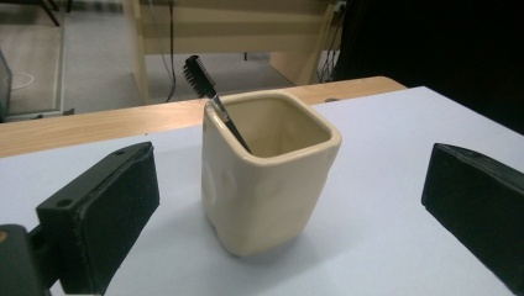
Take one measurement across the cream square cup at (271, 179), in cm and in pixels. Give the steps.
Actual span ≈ 12.8 cm
Edges: (271, 91), (271, 247)
Span in pixels = 247 - 91 = 156 px
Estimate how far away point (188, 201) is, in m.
0.256
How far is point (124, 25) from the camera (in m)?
2.757
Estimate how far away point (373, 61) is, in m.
1.375
